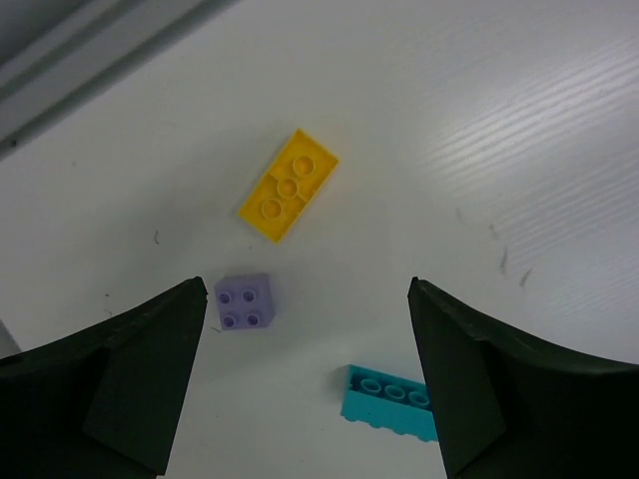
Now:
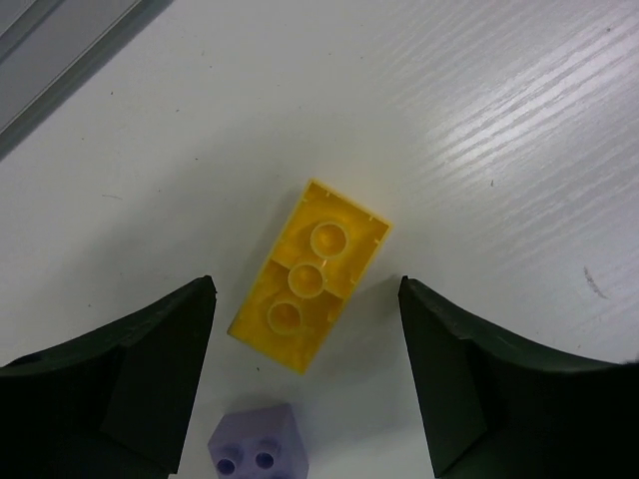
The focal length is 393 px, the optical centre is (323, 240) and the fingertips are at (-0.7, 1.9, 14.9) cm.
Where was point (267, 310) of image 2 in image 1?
[261, 204]
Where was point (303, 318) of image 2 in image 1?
[282, 211]
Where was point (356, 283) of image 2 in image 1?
[316, 192]
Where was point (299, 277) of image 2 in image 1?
[283, 186]
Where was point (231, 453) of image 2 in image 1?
[227, 291]
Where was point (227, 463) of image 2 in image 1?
[225, 296]
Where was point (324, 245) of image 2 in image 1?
[300, 170]
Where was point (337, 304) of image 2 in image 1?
[303, 205]
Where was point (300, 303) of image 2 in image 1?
[282, 201]
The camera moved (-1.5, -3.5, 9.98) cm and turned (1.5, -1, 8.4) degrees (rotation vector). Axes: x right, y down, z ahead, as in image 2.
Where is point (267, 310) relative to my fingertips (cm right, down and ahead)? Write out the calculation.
Match in image 1: (261, 204)
Lens distortion: small
With the camera's turn undone = (261, 204) rotated by (-1.5, 1, -8.4) degrees = (264, 223)
Disparity in y = 223 − 310 = -87 px
Pixels from centre = 223 − 240 = -17 px
Depth = (focal length × move down − pixels from centre × move ahead) ÷ disparity = (393 × (-3.5) − (-17) × 9.98) ÷ (-87) = (-1375.5 − (-169.66)) ÷ (-87) = -1205.84 ÷ (-87) = 13.9 cm
Right of the camera = (x − centre x) × depth ÷ focal length = (267 − 323) × 13.9 ÷ 393 = -2.0 cm
Down from the camera = (y − centre y) × depth ÷ focal length = (310 − 240) × 13.9 ÷ 393 = 2.5 cm
From the fingertips = (right, down, depth) − fingertips = (-2.0, 2.5, 13.9) − (-0.7, 1.9, 14.9) = (-1.3, 0.6, -1.0) cm
Would closing now pinch that exact spot? yes
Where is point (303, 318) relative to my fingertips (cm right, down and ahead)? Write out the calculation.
Match in image 1: (282, 211)
Lens distortion: small
With the camera's turn undone = (282, 211) rotated by (-1.5, 1, -8.4) degrees = (286, 227)
Disparity in y = 227 − 318 = -91 px
Pixels from centre = 227 − 240 = -13 px
Depth = (focal length × move down − pixels from centre × move ahead) ÷ disparity = (393 × (-3.5) − (-13) × 9.98) ÷ (-91) = (-1375.5 − (-129.74)) ÷ (-91) = -1245.76 ÷ (-91) = 13.7 cm
Right of the camera = (x − centre x) × depth ÷ focal length = (303 − 323) × 13.7 ÷ 393 = -0.7 cm
Down from the camera = (y − centre y) × depth ÷ focal length = (318 − 240) × 13.7 ÷ 393 = 2.7 cm
From the fingertips = (right, down, depth) − fingertips = (-0.7, 2.7, 13.7) − (-0.7, 1.9, 14.9) = (0.0, 0.8, -1.2) cm
Would closing now pinch that exact spot? yes
